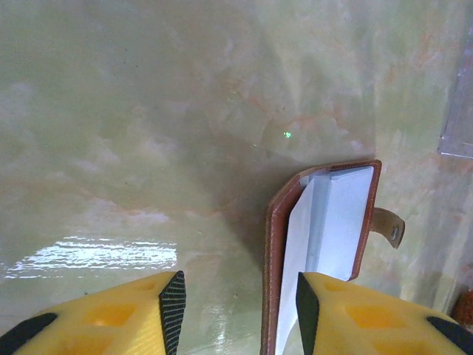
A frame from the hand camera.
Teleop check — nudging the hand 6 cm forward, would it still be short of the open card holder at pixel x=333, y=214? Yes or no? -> yes
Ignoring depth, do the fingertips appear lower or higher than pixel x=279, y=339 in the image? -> higher
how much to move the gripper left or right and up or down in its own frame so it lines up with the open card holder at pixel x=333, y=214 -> right by 5.9 cm, down by 3.8 cm
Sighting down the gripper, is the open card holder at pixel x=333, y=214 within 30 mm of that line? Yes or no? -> no
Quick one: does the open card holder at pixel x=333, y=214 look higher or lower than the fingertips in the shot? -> higher
